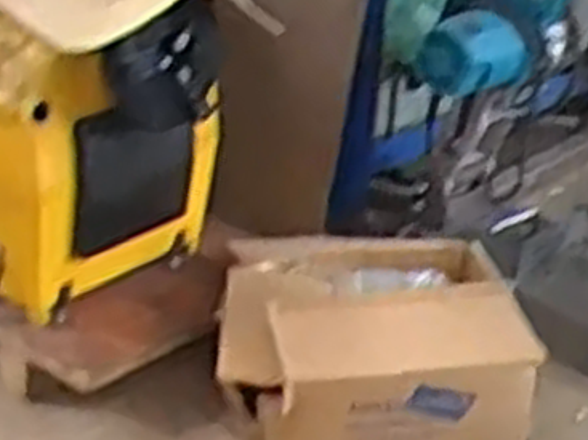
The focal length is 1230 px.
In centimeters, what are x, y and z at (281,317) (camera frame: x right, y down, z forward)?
(-1.5, 11.4, 143.5)

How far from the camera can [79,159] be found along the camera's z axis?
5.028 feet

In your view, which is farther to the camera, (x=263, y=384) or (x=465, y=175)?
(x=465, y=175)

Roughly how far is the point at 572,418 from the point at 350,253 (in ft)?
1.163

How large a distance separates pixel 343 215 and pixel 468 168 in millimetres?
319

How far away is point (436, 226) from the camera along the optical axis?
6.355 feet

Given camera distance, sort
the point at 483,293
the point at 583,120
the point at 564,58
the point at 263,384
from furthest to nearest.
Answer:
the point at 583,120 > the point at 564,58 > the point at 483,293 > the point at 263,384

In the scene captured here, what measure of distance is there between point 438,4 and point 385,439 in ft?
2.542

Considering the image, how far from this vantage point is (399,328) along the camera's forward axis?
1454 millimetres

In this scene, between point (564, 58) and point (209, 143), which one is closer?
point (209, 143)

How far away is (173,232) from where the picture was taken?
166.8cm

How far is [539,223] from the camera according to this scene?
183.5 cm

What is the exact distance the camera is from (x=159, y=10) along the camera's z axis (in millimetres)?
1385

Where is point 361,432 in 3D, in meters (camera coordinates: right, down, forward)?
(0.079, 0.251, 1.443)

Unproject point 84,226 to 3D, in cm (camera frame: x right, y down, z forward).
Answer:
(-27.9, 0.9, 164.2)

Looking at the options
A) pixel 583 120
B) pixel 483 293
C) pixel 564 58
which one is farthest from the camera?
pixel 583 120

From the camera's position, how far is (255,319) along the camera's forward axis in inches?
56.83

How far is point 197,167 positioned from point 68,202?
0.173 metres

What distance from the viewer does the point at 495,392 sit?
1442mm

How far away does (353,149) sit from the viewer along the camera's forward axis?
2.056 metres

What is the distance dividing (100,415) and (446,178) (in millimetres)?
671

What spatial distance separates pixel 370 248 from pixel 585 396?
339 mm

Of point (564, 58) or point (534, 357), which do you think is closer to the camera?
point (534, 357)
